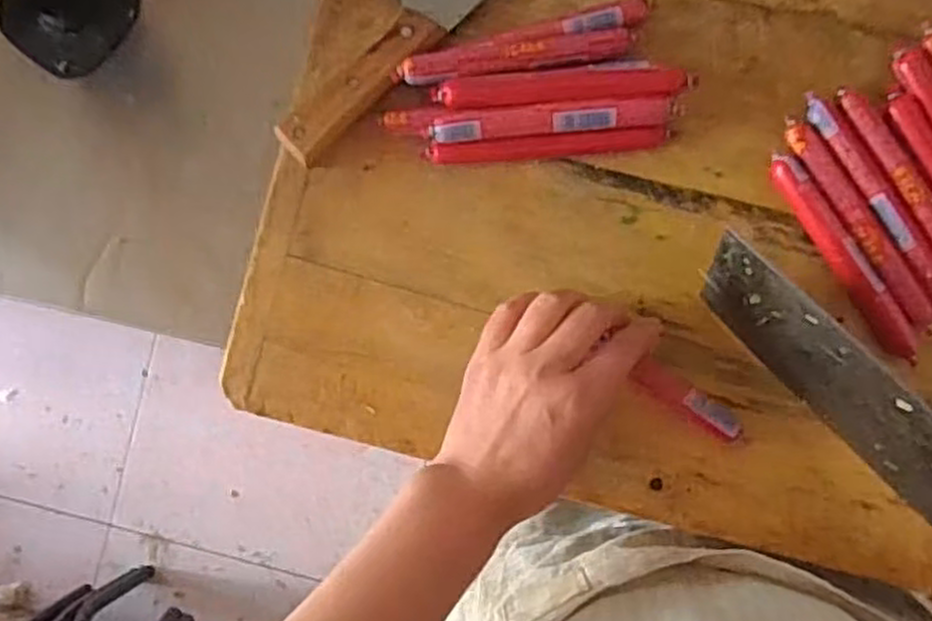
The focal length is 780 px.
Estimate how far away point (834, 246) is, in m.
0.435
